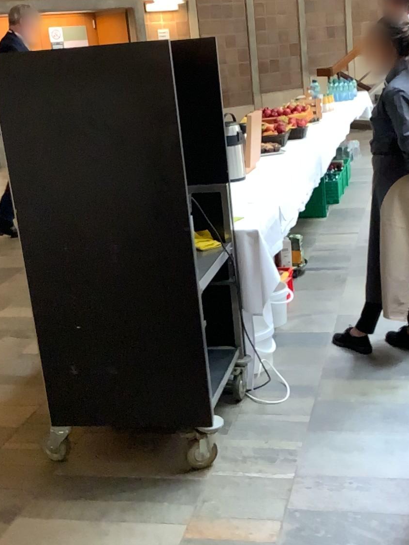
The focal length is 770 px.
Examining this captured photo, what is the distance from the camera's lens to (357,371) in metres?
3.52

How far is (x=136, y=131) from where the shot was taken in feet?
8.34

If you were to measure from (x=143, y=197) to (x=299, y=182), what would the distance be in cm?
179

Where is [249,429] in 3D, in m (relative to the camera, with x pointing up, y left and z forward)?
(-0.62, -0.18, 3.11)

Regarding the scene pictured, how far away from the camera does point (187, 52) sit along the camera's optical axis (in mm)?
2546

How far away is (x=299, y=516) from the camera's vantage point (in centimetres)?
253

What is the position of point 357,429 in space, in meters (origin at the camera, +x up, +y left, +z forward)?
(-0.61, -0.60, 3.02)

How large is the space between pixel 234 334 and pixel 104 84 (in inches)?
51.0

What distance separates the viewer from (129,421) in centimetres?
291

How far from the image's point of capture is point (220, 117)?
302 cm

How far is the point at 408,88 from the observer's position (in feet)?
10.3

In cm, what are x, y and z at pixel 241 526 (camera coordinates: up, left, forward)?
(-81, -12, 251)

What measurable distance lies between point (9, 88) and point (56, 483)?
4.64 feet

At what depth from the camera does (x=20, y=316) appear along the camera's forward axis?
15.5ft

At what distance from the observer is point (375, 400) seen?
3.24 metres

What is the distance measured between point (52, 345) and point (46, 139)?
2.48 ft
